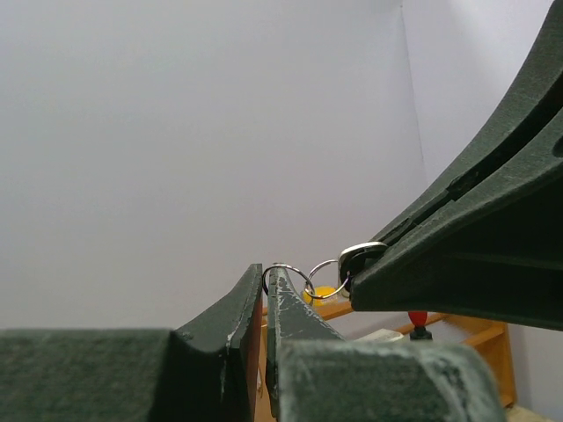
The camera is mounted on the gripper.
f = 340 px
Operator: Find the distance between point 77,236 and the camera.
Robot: 0.533m
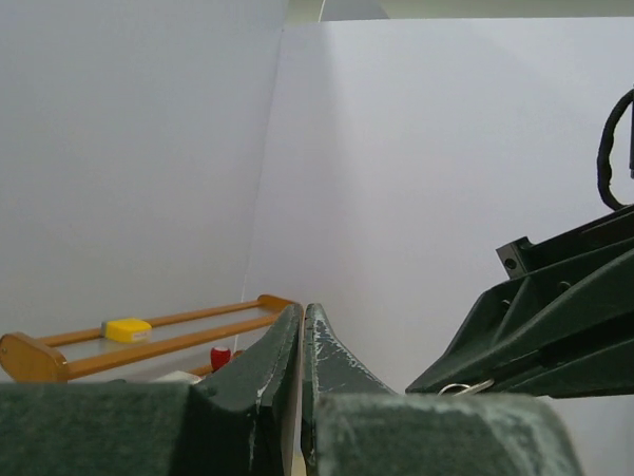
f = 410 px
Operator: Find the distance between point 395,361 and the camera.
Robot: 0.797m
